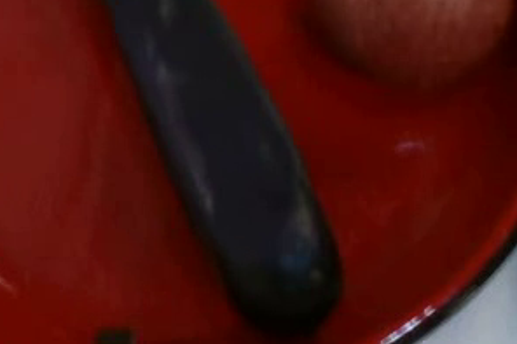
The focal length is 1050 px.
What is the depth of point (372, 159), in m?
0.348
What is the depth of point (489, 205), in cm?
31.6
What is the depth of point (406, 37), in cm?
31.5
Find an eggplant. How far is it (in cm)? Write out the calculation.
Position in the image: (231, 156)
Opposite edges: (136, 87), (238, 40)
Apparent size = sqrt((238 - 136)^2 + (87 - 40)^2) = 112 px
True size ≈ 3.5 cm
Depth = focal length * true size / apparent size = 1050 * 3.5 / 112 = 32.8 cm
